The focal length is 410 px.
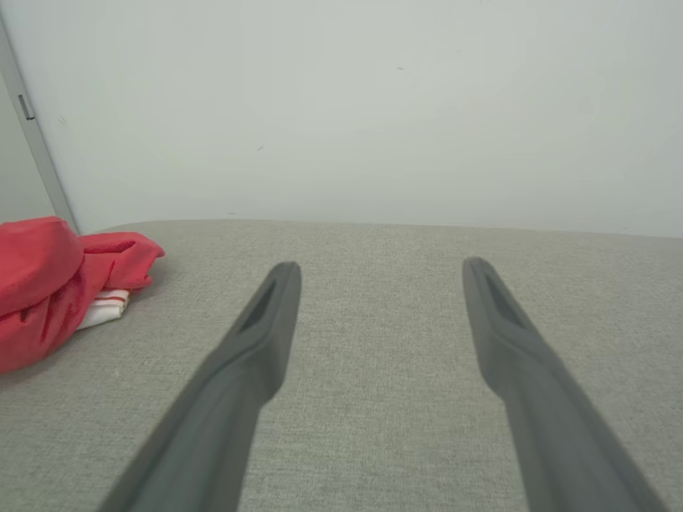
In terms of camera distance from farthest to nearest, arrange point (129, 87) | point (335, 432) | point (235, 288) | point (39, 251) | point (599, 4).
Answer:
1. point (129, 87)
2. point (599, 4)
3. point (235, 288)
4. point (39, 251)
5. point (335, 432)

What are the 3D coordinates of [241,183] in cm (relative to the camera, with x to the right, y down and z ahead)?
(-15.7, -11.7, 68.3)

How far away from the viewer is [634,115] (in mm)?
525

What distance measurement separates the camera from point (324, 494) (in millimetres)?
211

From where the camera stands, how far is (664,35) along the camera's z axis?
1.550 feet

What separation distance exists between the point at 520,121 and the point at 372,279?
1.203ft

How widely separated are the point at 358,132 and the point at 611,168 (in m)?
0.389

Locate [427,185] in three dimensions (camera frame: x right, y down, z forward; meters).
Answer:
(0.135, -0.111, 0.629)

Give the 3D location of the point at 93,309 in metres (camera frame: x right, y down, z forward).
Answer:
(-0.187, 0.041, 0.339)

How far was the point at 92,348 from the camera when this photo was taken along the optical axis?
1.049 feet

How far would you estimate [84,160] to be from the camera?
0.709m

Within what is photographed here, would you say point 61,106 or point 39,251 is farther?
point 61,106

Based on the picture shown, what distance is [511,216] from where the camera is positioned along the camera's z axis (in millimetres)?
627

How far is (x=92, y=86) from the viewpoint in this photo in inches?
25.26

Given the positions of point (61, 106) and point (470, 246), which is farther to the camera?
point (61, 106)

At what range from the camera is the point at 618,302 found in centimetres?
31.7

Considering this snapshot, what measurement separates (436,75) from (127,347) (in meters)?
0.486

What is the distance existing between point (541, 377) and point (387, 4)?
0.577 meters

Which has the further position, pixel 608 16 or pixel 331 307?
pixel 608 16

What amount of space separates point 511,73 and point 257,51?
0.354 m

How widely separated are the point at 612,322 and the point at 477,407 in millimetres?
144

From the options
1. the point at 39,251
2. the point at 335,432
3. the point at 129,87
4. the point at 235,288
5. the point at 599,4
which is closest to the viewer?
the point at 335,432

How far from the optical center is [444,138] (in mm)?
590
